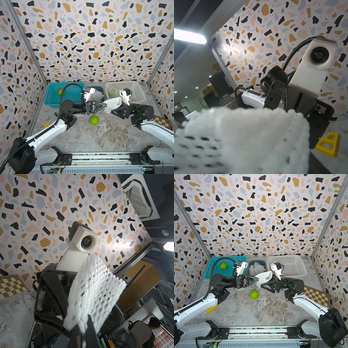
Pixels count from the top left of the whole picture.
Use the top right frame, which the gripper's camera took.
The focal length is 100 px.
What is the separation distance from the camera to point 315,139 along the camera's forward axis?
0.146 metres

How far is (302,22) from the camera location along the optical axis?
61.0 cm

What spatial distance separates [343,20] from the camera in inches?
21.66

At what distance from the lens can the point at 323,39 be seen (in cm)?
12.6

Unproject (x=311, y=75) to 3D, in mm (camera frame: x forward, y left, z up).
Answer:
(148, -75, 16)

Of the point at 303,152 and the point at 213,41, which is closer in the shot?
the point at 303,152

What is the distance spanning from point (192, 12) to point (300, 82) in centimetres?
230.6

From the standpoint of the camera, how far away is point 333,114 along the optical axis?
0.667 metres

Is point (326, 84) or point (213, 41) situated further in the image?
point (213, 41)

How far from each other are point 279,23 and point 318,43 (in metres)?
0.628

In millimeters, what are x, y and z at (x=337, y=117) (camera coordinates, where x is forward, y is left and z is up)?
(664, -505, -189)

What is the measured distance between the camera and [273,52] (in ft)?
2.295

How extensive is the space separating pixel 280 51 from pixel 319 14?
284 mm

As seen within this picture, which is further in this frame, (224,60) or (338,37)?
(224,60)

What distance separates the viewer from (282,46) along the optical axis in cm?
67.4

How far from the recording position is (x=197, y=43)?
0.659 meters

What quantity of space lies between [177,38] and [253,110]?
70.9 cm
